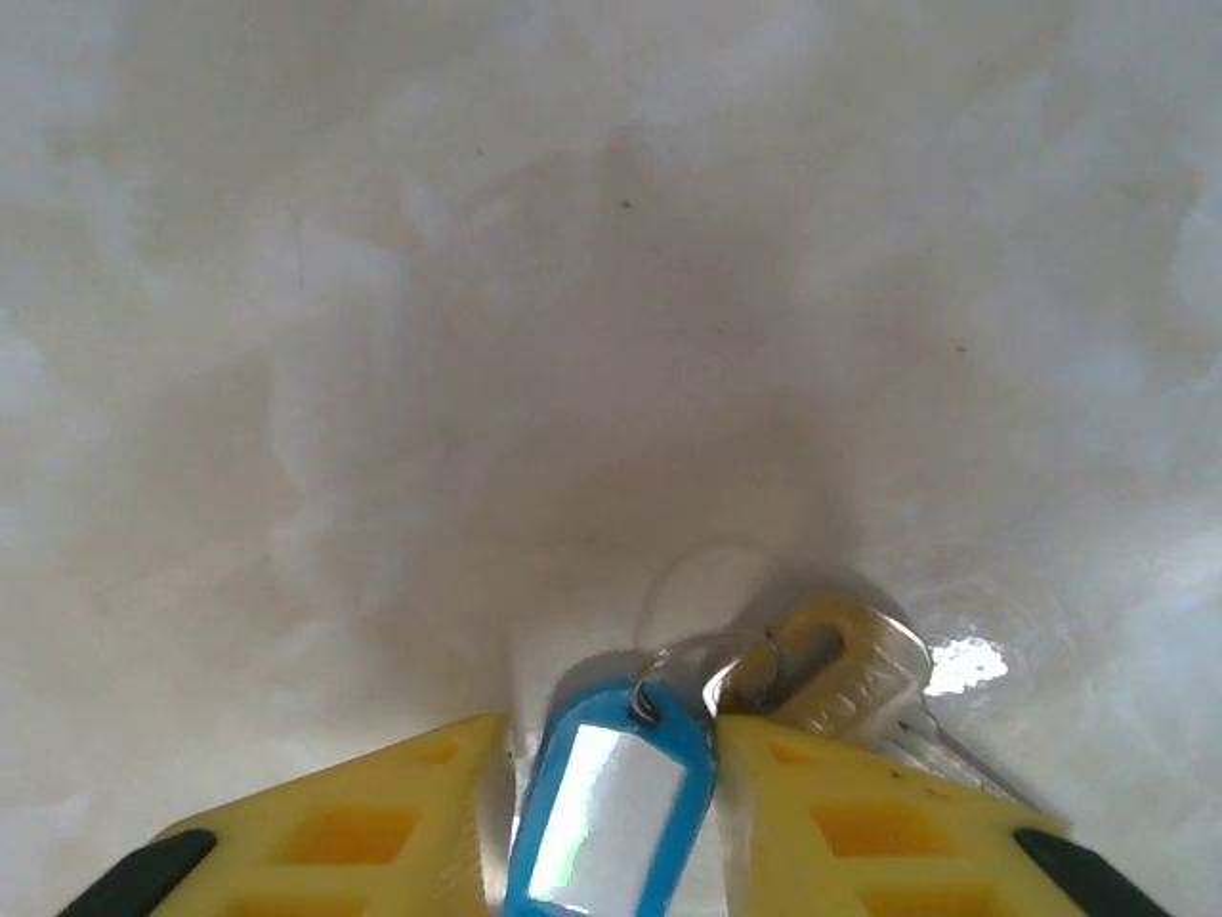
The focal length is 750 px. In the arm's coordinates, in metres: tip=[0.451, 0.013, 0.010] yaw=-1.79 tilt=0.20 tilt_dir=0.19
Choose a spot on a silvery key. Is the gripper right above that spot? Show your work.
Silvery key: at (858, 671)
Where the gripper would land: (616, 750)
Error right in the image ≈ 0.029 m
Error up in the image ≈ 0.012 m
Image right, in the arm's axes = (cos(yaw), sin(yaw)) = (cos(-1.79), sin(-1.79)) = (-0.217, -0.976)
Image up, in the arm's axes = (-sin(yaw), cos(yaw)) = (0.976, -0.217)
Move = error right * image right + error up * image up = 0.029 * (-0.217, -0.976) + 0.012 * (0.976, -0.217) = (0.005, -0.031) m
Goal = tip + move = (0.451, 0.013) + (0.005, -0.031) = (0.456, -0.018) m
Length of the move = sqrt(0.005^2 + (-0.031)^2) = 0.031 m
Lined up (within 0.02 m)? 0.031 >= 0.02, so no
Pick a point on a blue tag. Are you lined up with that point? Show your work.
Blue tag: at (611, 805)
Where the gripper would land: (616, 750)
Error right in the image ≈ 0.001 m
Error up in the image ≈ -0.004 m
Image right, in the arm's axes = (cos(yaw), sin(yaw)) = (cos(-1.79), sin(-1.79)) = (-0.217, -0.976)
Image up, in the arm's axes = (-sin(yaw), cos(yaw)) = (0.976, -0.217)
Move = error right * image right + error up * image up = 0.001 * (-0.217, -0.976) + (-0.004) * (0.976, -0.217) = (-0.004, 0.000) m
Goal = tip + move = (0.451, 0.013) + (-0.004, 0.000) = (0.447, 0.013) m
Length of the move = sqrt((-0.004)^2 + 0.000^2) = 0.004 m
Lined up (within 0.02 m)? 0.004 < 0.02, so yes
